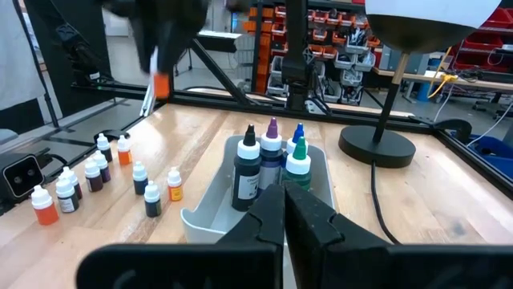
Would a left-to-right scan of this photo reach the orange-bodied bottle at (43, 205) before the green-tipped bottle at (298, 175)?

yes

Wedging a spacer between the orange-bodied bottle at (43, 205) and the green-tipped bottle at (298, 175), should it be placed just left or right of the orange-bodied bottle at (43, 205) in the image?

right

